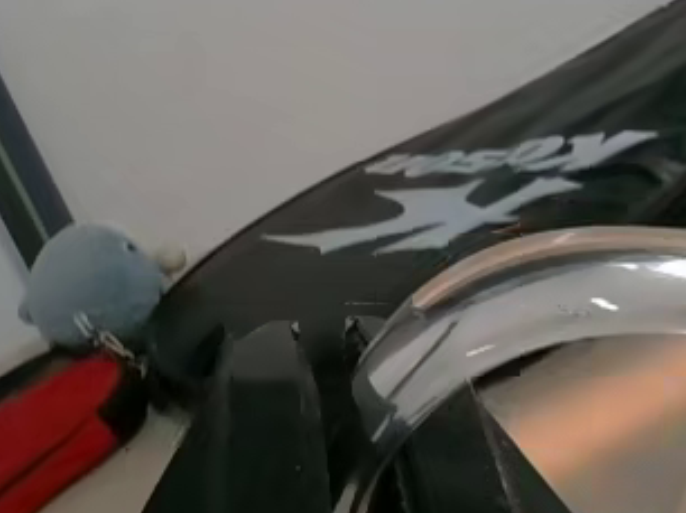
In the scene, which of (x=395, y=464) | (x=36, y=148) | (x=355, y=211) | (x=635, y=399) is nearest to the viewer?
(x=395, y=464)

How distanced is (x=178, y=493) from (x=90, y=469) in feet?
0.982

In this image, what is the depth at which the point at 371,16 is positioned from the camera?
0.806 meters

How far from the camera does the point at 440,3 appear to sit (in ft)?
2.715

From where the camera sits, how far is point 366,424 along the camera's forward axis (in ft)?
0.245

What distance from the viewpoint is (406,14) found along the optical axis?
818 mm

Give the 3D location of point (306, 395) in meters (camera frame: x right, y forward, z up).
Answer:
(-0.003, 0.074, -0.012)

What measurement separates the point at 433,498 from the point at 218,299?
34.0 centimetres

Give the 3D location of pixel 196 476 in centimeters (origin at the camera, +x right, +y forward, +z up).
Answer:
(-1.1, 6.9, -1.7)

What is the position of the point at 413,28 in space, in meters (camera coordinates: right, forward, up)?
(0.062, 0.821, 0.207)

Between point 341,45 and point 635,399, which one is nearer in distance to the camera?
point 635,399

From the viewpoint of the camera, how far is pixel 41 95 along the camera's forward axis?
715 millimetres

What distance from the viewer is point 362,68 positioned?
80.8 cm

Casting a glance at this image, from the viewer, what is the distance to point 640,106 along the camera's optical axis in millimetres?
405

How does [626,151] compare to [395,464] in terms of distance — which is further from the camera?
[626,151]

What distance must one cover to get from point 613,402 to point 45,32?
0.588 m

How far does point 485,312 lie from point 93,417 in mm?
304

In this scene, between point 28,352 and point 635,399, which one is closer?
point 635,399

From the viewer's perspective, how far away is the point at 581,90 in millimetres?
478

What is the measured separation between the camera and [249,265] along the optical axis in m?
0.430

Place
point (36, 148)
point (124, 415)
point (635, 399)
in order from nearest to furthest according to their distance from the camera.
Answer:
point (635, 399) → point (124, 415) → point (36, 148)

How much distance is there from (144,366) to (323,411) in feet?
1.039

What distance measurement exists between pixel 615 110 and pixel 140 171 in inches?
17.53
